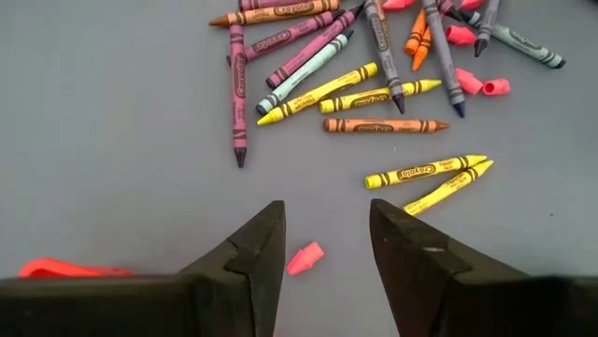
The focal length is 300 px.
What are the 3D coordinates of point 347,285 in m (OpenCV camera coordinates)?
(0.034, 0.077, 0.200)

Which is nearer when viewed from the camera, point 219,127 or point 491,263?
point 491,263

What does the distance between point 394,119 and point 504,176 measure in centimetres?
9.5

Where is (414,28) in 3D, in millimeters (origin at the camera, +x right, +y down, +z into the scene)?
(87, -101, 221)

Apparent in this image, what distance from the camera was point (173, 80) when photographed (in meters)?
0.201

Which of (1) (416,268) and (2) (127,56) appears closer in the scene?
(1) (416,268)

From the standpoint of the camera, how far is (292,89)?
20.6cm

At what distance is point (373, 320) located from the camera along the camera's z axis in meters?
0.200

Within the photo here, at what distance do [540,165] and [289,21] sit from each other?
216 millimetres

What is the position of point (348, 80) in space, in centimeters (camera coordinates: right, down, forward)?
(3.6, -6.0, 20.9)

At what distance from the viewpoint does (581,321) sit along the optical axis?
0.114 feet

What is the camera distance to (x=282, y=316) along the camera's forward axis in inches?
7.59

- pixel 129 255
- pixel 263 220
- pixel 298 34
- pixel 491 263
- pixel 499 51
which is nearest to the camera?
pixel 491 263

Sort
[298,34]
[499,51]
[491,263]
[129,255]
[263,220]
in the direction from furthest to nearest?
[499,51], [298,34], [129,255], [263,220], [491,263]

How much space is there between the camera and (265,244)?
0.074m

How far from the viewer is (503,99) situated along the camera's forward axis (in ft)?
0.755

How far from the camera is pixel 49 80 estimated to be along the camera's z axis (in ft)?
0.630

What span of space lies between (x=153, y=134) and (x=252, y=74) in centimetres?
7.6

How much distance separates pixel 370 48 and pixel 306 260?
0.509ft

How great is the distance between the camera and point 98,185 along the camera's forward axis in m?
0.188

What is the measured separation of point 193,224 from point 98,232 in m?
0.057

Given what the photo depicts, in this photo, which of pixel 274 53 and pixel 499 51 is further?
pixel 499 51

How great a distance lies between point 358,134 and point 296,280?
0.106 meters
